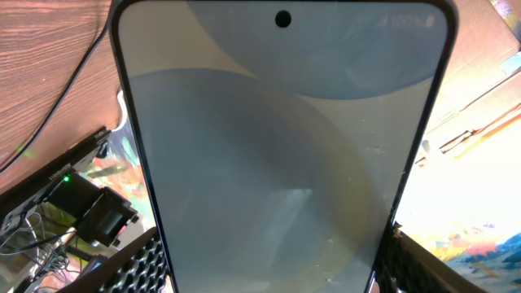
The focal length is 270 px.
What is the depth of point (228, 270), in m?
0.10
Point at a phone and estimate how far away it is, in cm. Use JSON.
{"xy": [281, 89], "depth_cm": 6.5}
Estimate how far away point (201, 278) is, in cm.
9.8
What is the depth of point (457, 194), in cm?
100.3
